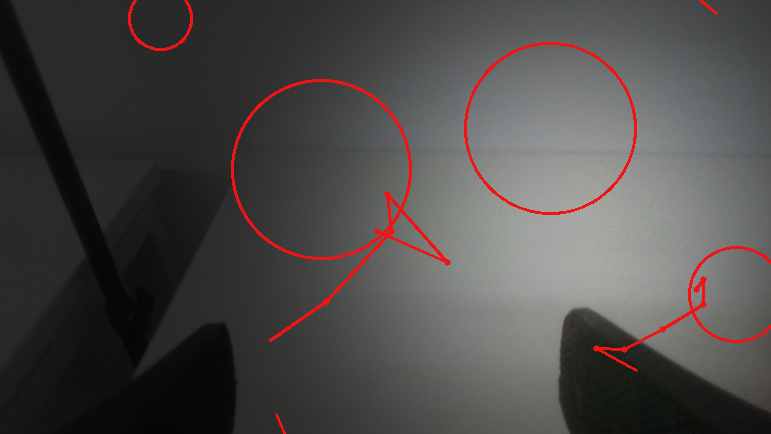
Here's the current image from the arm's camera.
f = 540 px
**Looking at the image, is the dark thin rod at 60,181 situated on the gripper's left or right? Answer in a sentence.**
I'm going with left.

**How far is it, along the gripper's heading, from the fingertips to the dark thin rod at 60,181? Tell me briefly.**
32.7 cm from the fingertips.

